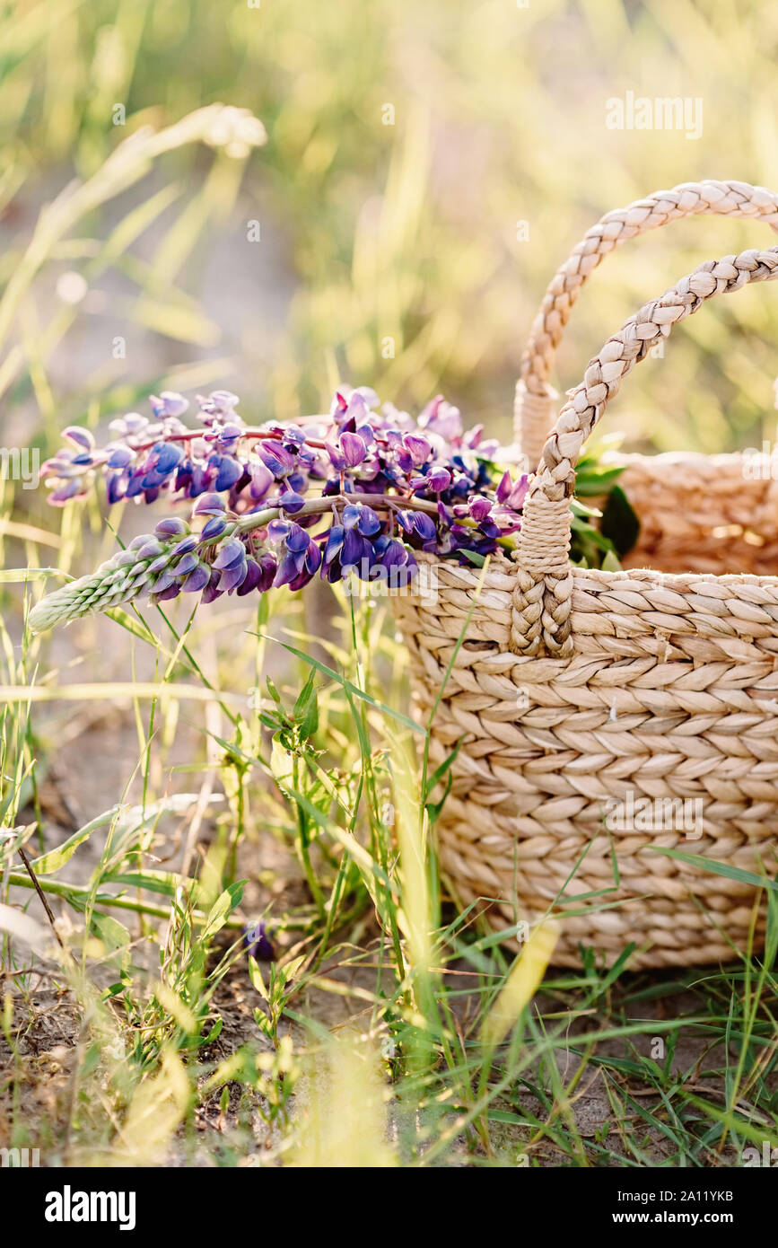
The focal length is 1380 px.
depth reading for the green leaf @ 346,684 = 66.1 centimetres.
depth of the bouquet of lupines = 66.9 centimetres.
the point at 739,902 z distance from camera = 74.1 centimetres.
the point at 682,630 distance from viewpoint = 66.7 centimetres.
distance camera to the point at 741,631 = 66.5 centimetres.
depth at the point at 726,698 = 68.4 centimetres.
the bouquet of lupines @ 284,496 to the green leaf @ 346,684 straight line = 9.5 centimetres.
